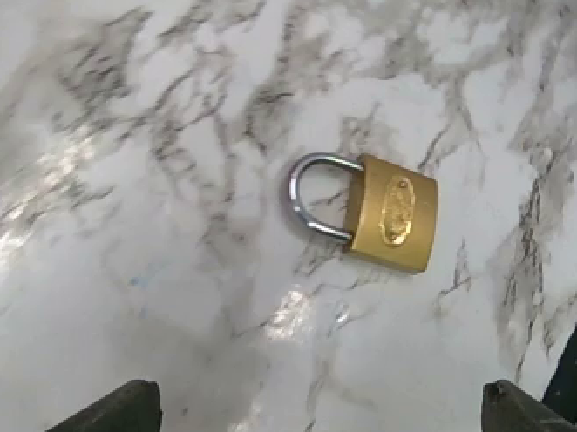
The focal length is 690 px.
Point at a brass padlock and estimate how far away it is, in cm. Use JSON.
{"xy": [391, 204], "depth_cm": 24.6}
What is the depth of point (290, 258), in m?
0.24
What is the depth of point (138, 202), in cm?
21.5
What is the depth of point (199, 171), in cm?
22.5
